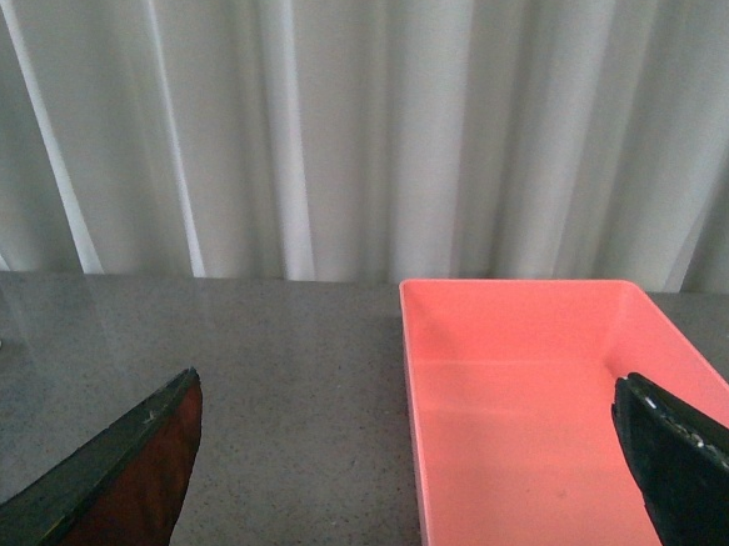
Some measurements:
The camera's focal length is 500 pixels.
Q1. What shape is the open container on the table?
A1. Rectangular, with rounded corners

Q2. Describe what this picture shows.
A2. An empty coral-pink bin sits on the right of a dark grey surface in front of a pale grey curtain, with two dark gripper fingers reaching in from the lower left and right edges.

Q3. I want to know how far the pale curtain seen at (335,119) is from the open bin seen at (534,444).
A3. approx. 418 millimetres

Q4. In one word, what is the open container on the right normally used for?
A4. Storage

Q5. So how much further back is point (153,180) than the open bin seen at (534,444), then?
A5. approx. 242 millimetres

